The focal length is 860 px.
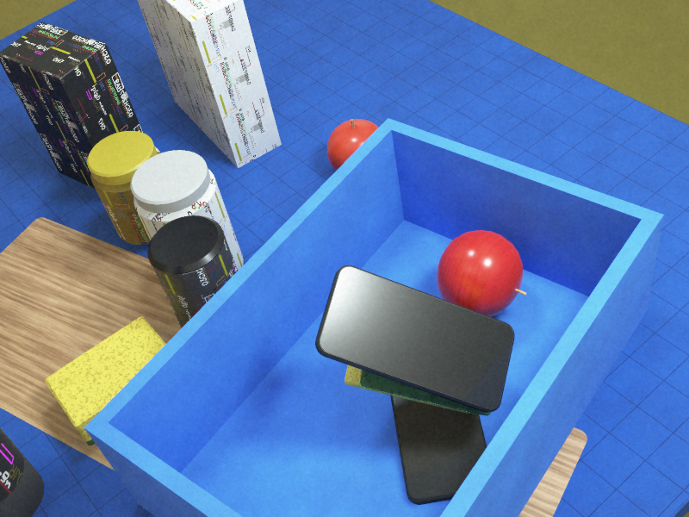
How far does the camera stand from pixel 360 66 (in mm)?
1053

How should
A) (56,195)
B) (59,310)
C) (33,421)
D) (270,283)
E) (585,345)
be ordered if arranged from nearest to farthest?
1. (585,345)
2. (270,283)
3. (33,421)
4. (59,310)
5. (56,195)

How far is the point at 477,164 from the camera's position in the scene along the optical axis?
73.8cm

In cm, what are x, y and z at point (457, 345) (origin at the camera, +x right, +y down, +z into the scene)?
(8.4, 6.4, 63.9)

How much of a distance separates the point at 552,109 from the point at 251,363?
1.480 feet

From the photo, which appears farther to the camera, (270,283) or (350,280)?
(270,283)

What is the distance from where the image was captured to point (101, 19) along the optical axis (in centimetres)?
122.0

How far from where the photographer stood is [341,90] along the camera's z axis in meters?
1.026

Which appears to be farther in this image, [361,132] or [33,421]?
[361,132]

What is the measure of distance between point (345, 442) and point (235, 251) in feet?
0.741

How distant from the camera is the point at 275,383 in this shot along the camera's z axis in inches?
29.74

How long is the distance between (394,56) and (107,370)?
53.3cm

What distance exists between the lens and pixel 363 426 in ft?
2.342

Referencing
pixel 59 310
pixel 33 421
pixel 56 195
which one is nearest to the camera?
pixel 33 421

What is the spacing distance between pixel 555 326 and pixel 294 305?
229 mm

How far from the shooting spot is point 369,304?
62.9cm

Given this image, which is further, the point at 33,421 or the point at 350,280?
the point at 33,421

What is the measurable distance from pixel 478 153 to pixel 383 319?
195 millimetres

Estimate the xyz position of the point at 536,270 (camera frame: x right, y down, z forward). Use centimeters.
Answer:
(17.6, 1.1, 78.7)

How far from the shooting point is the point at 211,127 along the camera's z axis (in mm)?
966

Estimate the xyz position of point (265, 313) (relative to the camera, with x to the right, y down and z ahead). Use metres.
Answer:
(-0.066, 0.046, 0.724)

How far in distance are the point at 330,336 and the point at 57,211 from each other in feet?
1.558

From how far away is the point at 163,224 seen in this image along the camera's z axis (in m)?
0.757
